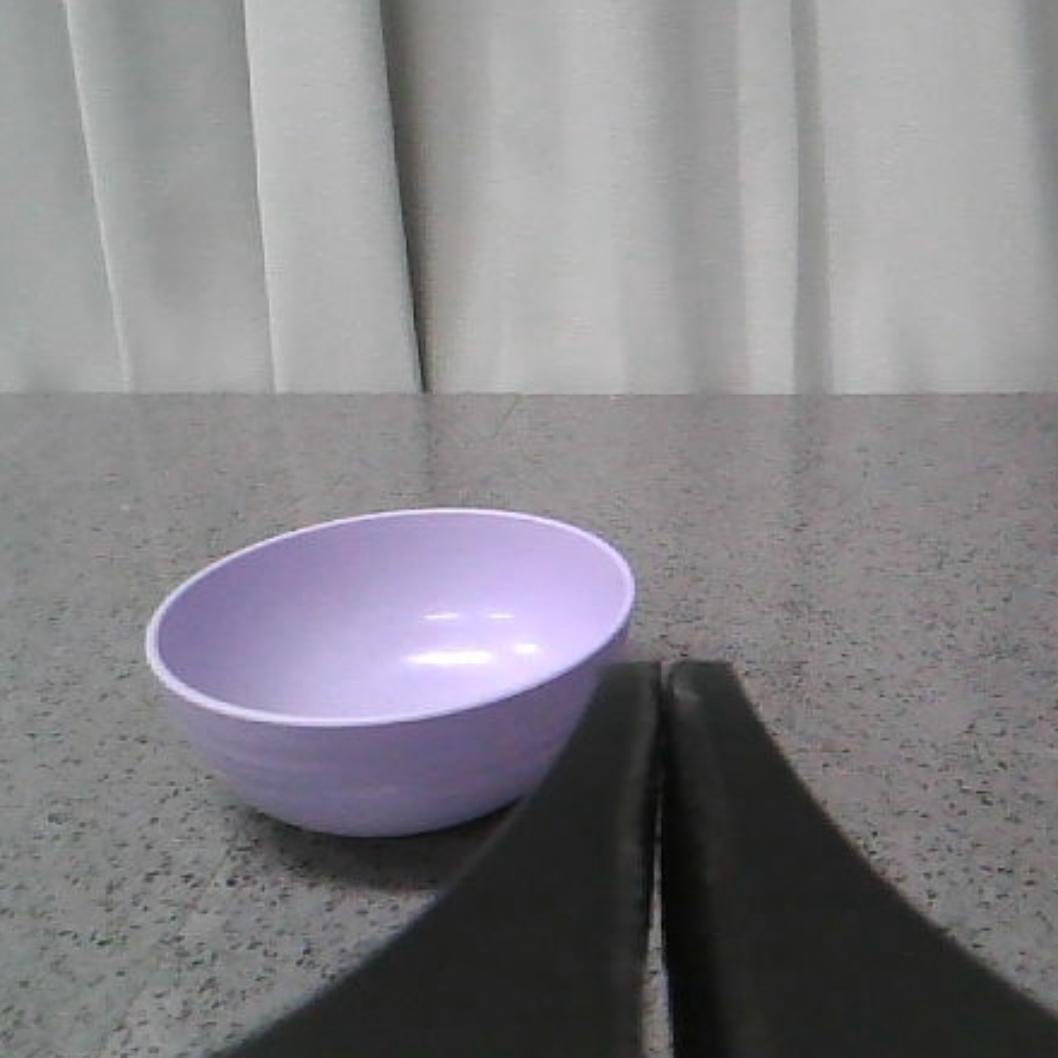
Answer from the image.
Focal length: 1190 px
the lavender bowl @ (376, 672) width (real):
11.1 cm
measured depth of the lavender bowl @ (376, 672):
37.5 cm
